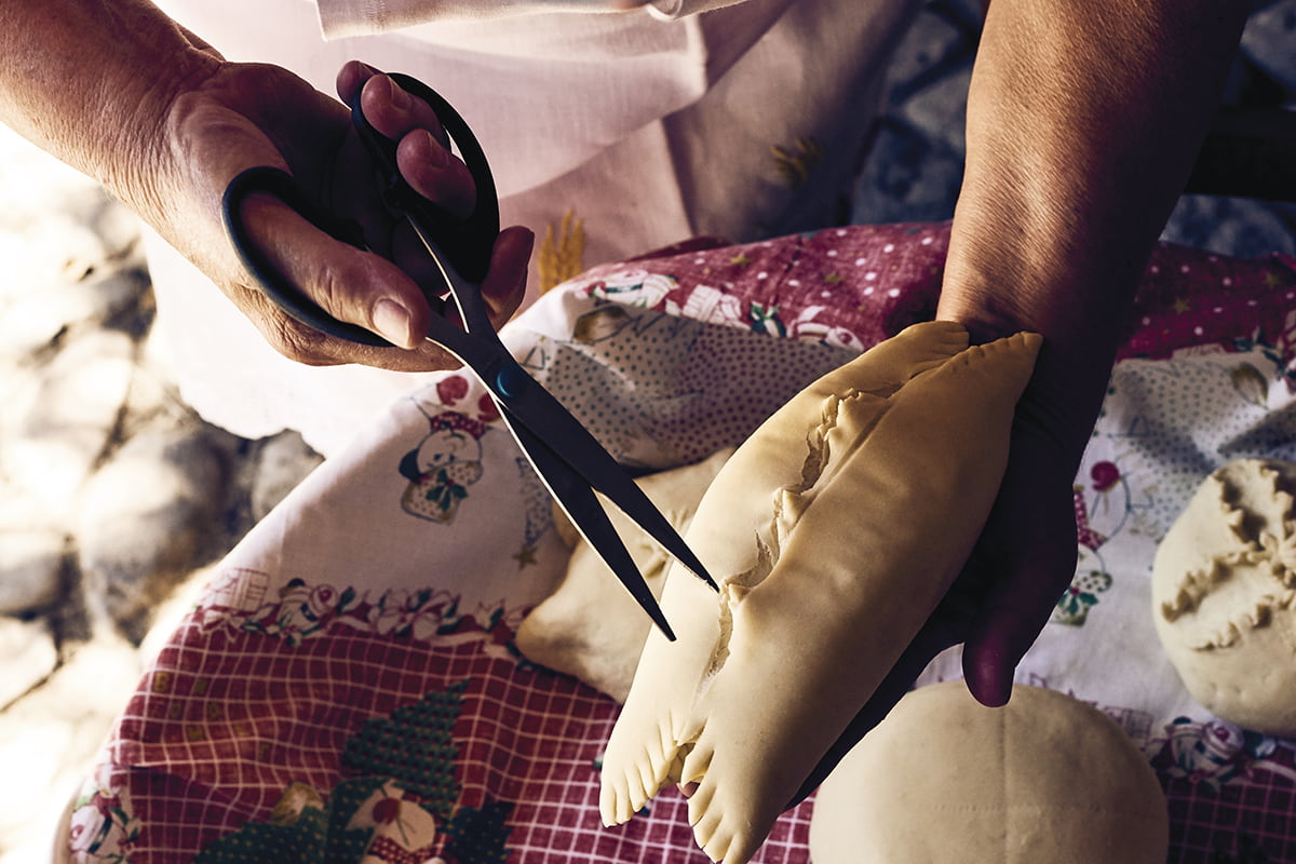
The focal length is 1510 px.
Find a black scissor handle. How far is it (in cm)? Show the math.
Location: (395, 192)
Edges: (240, 257), (491, 176)
Size in the image = √((491 - 240)² + (257 - 176)²) = 264 px
Actual size ≈ 9.2 cm
Distance from the camera = focal length × actual size / size in the image = 1510 × 9.2 / 264 = 52.6 cm
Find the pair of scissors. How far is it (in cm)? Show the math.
Location: (475, 335)
Edges: (270, 167), (674, 637)
Size in the image = √((674 - 270)² + (637 - 167)²) = 620 px
Actual size ≈ 19.6 cm
Distance from the camera = focal length × actual size / size in the image = 1510 × 19.6 / 620 = 47.7 cm
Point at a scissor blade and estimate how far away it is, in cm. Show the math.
Location: (591, 521)
Edges: (505, 415), (674, 640)
Size in the image = √((674 - 505)² + (640 - 415)²) = 281 px
Actual size ≈ 8.7 cm
Distance from the camera = focal length × actual size / size in the image = 1510 × 8.7 / 281 = 46.8 cm
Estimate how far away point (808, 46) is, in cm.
73.0
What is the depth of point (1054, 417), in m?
0.526
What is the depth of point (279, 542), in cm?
65.7
